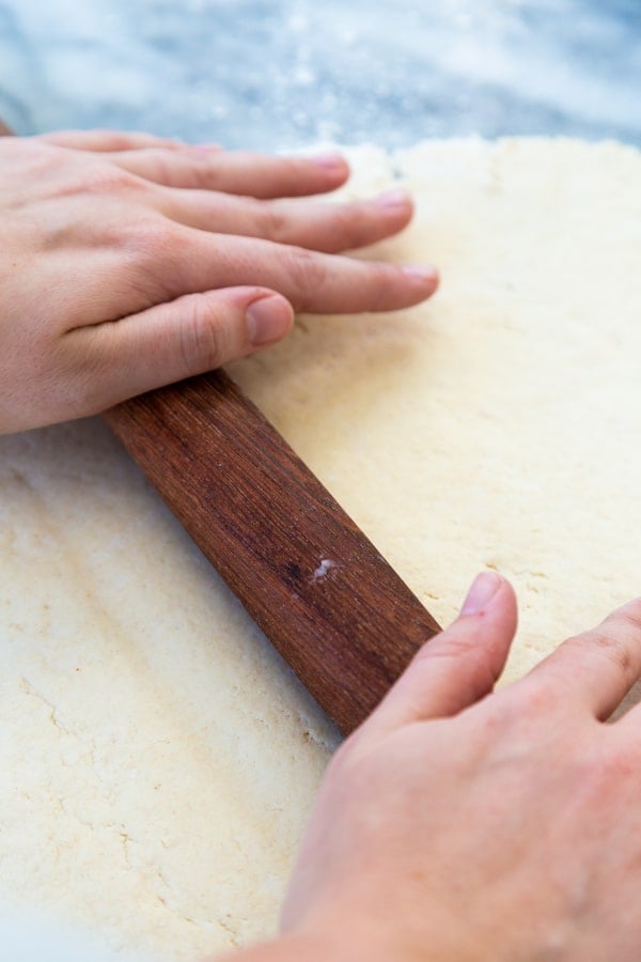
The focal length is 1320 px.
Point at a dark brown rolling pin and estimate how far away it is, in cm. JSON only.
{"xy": [278, 541], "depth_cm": 37.1}
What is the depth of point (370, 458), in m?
0.419
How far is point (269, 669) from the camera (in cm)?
37.7
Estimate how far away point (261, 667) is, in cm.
37.7
